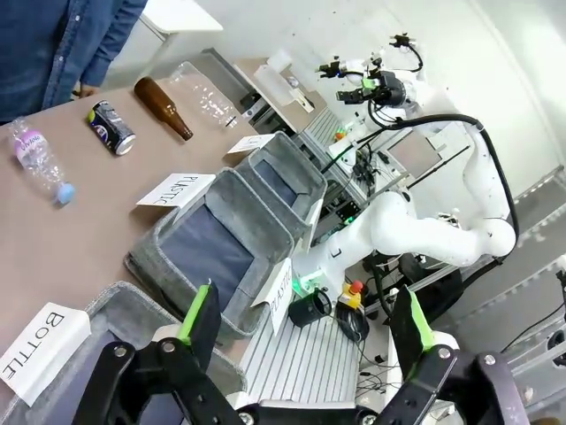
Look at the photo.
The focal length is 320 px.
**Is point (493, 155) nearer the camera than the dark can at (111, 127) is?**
no

